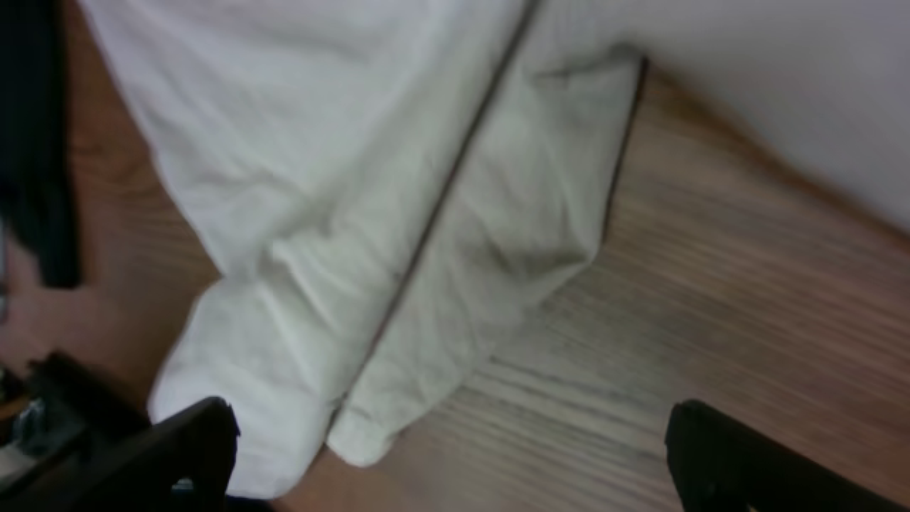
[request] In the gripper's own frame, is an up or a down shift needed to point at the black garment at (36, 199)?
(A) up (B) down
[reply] B
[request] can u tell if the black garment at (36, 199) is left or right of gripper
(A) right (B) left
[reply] B
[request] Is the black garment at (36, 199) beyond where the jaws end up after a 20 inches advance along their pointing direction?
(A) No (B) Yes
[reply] A
